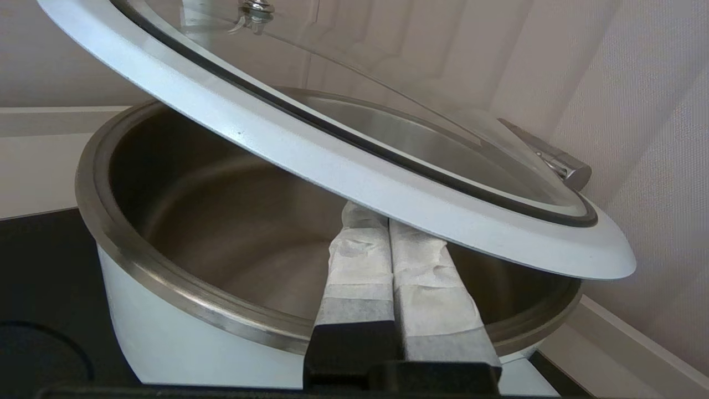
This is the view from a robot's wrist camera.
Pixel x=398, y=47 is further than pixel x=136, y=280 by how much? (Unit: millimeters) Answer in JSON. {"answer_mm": 353}
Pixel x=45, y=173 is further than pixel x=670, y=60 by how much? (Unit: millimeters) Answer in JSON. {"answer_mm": 67}
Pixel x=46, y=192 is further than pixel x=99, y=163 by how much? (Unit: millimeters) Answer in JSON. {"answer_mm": 133}
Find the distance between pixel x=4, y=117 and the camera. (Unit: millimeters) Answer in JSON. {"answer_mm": 379}
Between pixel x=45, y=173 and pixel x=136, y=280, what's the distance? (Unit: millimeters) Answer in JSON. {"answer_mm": 311}
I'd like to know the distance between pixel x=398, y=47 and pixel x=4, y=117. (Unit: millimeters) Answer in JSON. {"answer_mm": 466}
